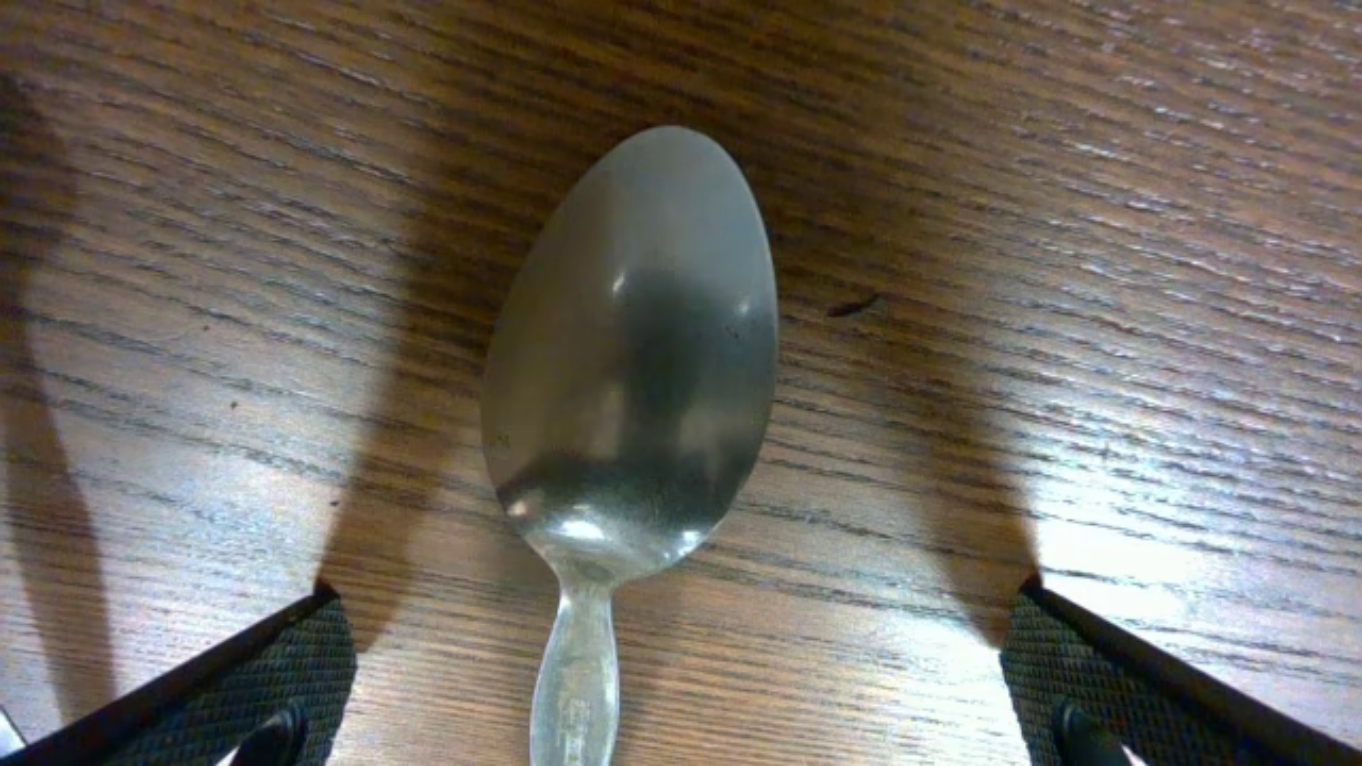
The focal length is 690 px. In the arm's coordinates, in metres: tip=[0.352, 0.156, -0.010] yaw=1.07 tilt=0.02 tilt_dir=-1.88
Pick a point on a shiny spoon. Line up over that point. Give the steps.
Shiny spoon: pixel (630, 358)
Going straight down, the gripper lands at: (676, 622)
Gap right in the image ~ -0.003 m
Gap up in the image ~ 0.046 m
Image right, in the arm's axes = (cos(yaw), sin(yaw)) = (cos(1.07), sin(1.07)) = (0.480, 0.877)
Image up, in the arm's axes = (-sin(yaw), cos(yaw)) = (-0.877, 0.480)
Move = gap right * image right + gap up * image up = -0.003 * (0.480, 0.877) + 0.046 * (-0.877, 0.480) = (-0.042, 0.019) m
Target = tip + move = (0.352, 0.156) + (-0.042, 0.019) = (0.310, 0.175) m
Distance to move = sqrt((-0.042)**2 + 0.019**2) = 0.046 m
Lined up before the move (within 0.02 m)? 0.046 >= 0.02, so no
